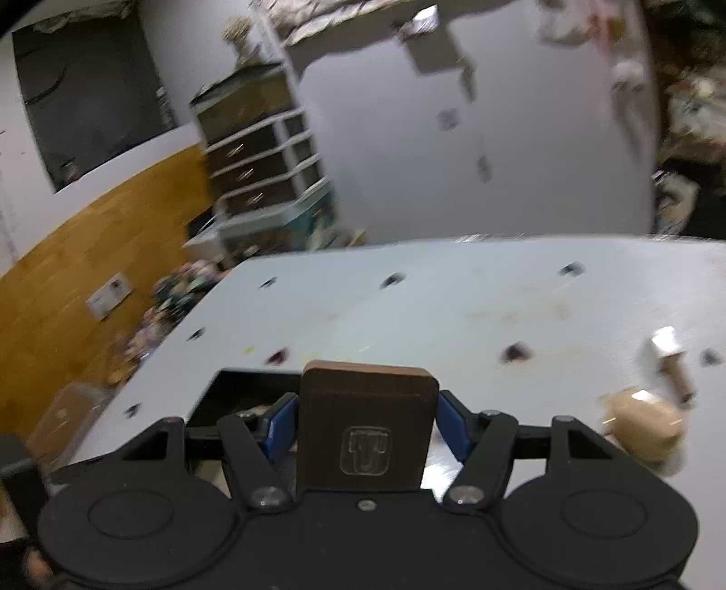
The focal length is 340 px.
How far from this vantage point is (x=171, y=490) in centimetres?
5.0

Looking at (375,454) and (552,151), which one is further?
(552,151)

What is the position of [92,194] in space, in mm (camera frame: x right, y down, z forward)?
(-940, -408, 799)

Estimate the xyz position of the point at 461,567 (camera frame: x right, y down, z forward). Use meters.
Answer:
(0.013, 0.037, 0.038)

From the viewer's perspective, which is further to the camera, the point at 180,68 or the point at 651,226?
the point at 180,68

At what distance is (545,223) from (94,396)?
128.9 cm

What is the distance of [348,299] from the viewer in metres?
0.484

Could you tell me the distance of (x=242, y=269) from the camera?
2.278 feet

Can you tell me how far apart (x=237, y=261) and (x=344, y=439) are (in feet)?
3.699

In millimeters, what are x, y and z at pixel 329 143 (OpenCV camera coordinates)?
(-140, -592, 1050)

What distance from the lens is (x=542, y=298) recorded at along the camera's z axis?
0.367m

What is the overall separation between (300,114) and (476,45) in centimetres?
60.4

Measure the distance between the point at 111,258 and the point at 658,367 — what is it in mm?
1350

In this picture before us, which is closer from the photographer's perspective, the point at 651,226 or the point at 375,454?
the point at 375,454

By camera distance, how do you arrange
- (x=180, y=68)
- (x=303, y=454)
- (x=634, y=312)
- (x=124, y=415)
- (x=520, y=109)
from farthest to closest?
1. (x=180, y=68)
2. (x=520, y=109)
3. (x=124, y=415)
4. (x=634, y=312)
5. (x=303, y=454)

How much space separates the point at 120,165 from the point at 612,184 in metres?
1.650

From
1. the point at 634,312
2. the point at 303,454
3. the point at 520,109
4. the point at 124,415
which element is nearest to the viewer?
the point at 303,454

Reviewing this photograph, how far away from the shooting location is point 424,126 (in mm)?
912

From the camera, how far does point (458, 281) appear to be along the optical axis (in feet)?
1.445

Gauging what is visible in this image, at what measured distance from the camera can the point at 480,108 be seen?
0.810 m

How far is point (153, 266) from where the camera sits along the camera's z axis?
104.8 cm

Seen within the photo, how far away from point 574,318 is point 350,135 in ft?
3.139

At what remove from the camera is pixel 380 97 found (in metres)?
0.890
